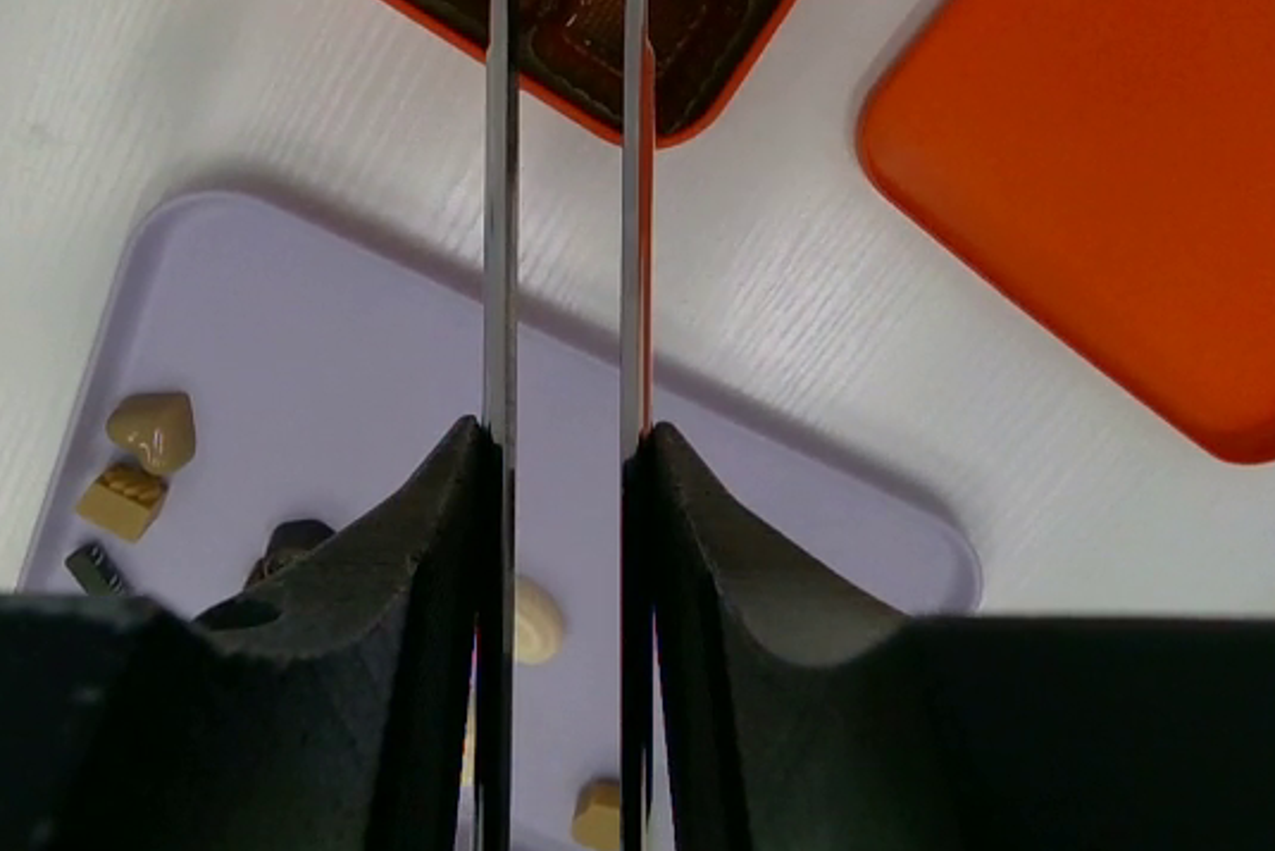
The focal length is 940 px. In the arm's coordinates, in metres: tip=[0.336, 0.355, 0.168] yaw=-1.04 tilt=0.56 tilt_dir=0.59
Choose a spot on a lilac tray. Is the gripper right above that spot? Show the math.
Lilac tray: at (325, 358)
Going straight down, the gripper lands at: (593, 237)
Offset right in the image: about -0.088 m
Offset up in the image: about -0.042 m
Image right, in the arm's axes = (cos(yaw), sin(yaw)) = (cos(-1.04), sin(-1.04)) = (0.506, -0.862)
Image up, in the arm's axes = (-sin(yaw), cos(yaw)) = (0.862, 0.506)
Move = offset right * image right + offset up * image up = -0.088 * (0.506, -0.862) + (-0.042) * (0.862, 0.506) = (-0.081, 0.055) m
Goal = tip + move = (0.336, 0.355) + (-0.081, 0.055) = (0.255, 0.410) m
Distance to move = sqrt((-0.081)^2 + 0.055^2) = 0.098 m
Lined up (within 0.02 m)? 0.098 >= 0.02, so no
